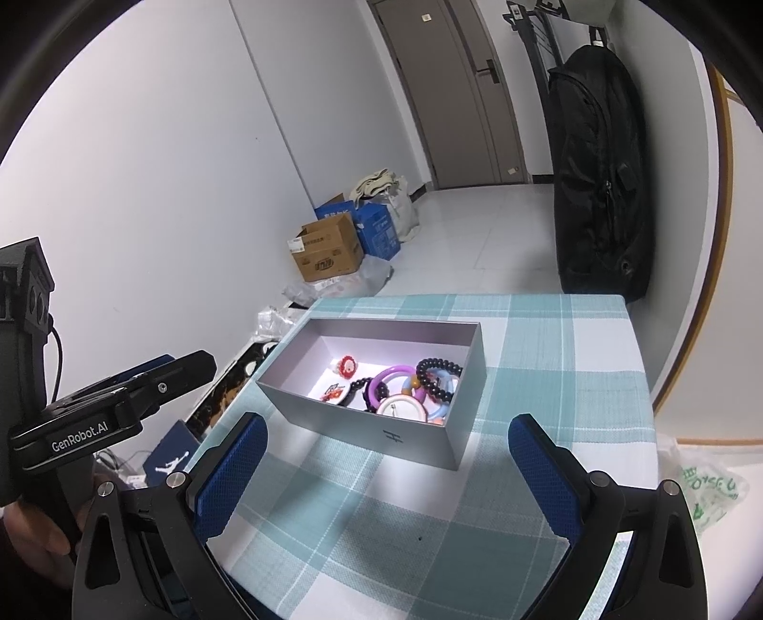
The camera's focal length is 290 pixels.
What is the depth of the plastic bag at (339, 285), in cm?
131.1
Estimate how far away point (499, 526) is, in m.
0.151
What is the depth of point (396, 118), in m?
1.947
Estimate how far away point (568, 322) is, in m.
0.268
